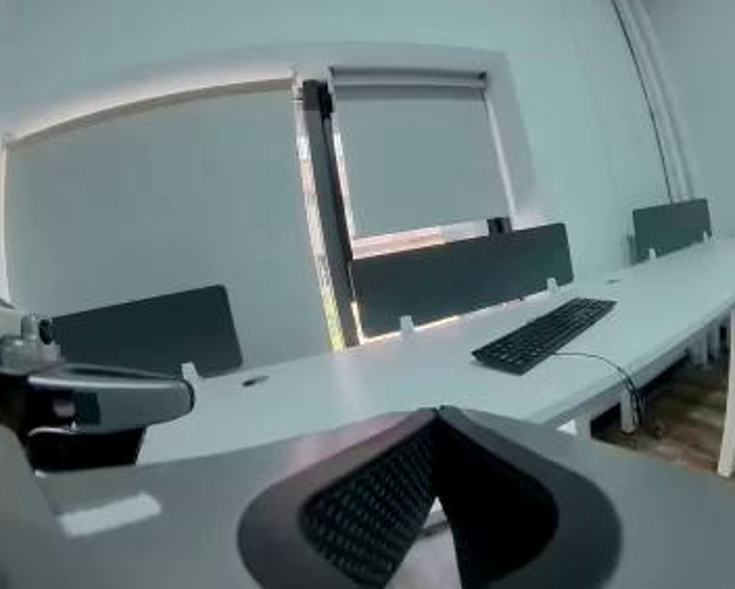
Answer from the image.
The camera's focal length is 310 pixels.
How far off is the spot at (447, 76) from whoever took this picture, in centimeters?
That's 112.9 cm.
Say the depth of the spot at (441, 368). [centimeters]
Somewhere near 61.9 cm.
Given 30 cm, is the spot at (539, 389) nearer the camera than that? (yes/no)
no
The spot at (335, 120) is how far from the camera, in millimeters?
Roughly 1112 mm from the viewpoint.
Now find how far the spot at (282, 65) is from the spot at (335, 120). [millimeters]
About 276 mm, straight-line.
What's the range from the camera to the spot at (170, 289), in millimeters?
1016 mm.
